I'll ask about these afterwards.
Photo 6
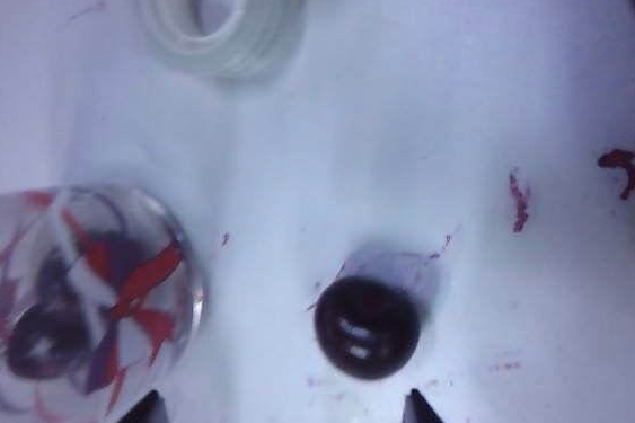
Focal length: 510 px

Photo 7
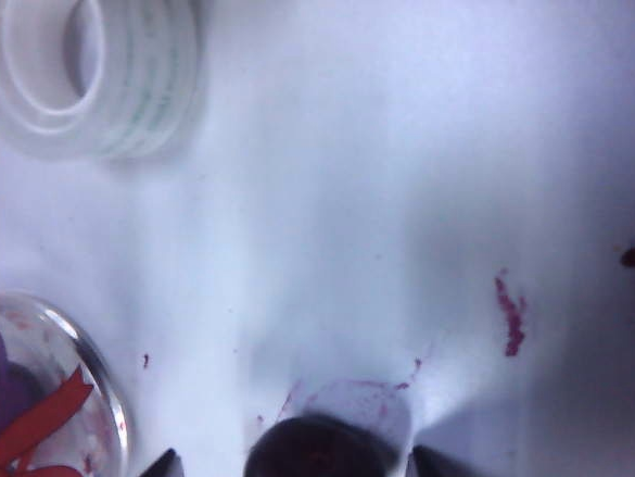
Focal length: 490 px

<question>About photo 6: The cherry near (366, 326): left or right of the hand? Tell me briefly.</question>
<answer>Right, that's it.</answer>
